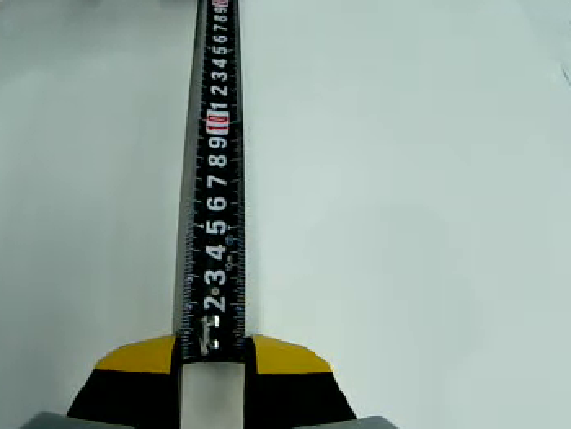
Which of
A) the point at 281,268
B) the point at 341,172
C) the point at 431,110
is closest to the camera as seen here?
the point at 281,268

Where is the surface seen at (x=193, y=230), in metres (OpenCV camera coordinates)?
(-0.034, 0.006, 0.125)

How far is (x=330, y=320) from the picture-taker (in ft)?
0.48

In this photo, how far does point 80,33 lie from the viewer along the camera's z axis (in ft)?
0.57

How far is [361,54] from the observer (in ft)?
0.68

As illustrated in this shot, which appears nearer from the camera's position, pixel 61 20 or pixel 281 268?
pixel 281 268

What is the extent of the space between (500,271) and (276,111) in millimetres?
160

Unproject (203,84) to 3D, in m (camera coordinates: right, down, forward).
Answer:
(-0.038, -0.062, 0.154)

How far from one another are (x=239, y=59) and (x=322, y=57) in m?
0.06

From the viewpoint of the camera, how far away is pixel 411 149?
0.614 feet

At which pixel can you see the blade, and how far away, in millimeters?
[214,162], 137 millimeters

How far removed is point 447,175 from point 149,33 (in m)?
0.20

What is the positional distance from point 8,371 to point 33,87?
0.16m

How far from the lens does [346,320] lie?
148mm

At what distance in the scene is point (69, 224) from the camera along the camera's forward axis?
0.14 metres

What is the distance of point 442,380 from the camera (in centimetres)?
14.8

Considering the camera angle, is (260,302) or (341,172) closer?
(260,302)

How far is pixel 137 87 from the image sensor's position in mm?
166
